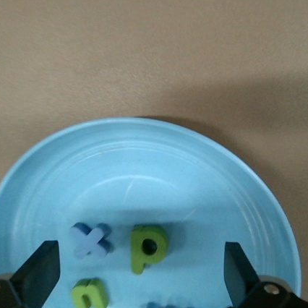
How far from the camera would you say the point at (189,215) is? Roughly 18.3 centimeters
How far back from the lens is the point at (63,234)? Roughly 20.1 centimeters
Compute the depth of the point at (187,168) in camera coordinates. Roughly 17.6 centimeters
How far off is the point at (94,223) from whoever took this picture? Roughly 19.6 centimeters
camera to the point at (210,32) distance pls Roughly 16.5 centimeters
